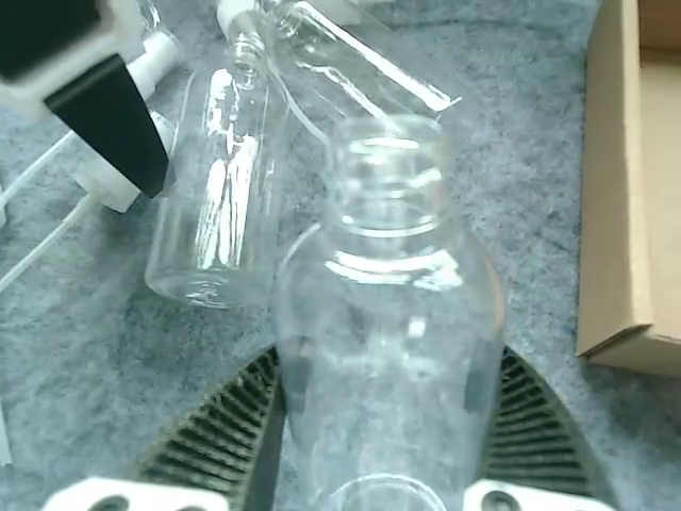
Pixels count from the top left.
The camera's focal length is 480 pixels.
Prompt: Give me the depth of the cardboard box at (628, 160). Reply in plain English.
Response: I'd estimate 15.1 centimeters.

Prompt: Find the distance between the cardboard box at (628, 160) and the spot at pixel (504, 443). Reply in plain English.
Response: Roughly 10.7 centimeters in a straight line.

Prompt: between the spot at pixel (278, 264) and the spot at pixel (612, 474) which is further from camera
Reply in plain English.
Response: My answer is the spot at pixel (278, 264).

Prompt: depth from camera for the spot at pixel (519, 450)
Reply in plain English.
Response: Estimated at 8.7 centimeters.

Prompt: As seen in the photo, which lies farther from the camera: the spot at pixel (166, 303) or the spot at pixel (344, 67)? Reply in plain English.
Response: The spot at pixel (344, 67) is more distant.

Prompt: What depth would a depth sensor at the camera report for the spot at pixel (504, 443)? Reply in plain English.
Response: The depth is 8.9 centimeters.

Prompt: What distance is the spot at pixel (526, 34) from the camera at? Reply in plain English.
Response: The depth is 23.1 centimeters.

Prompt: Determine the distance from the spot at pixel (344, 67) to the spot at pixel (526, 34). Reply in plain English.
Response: 8.9 centimeters or so.

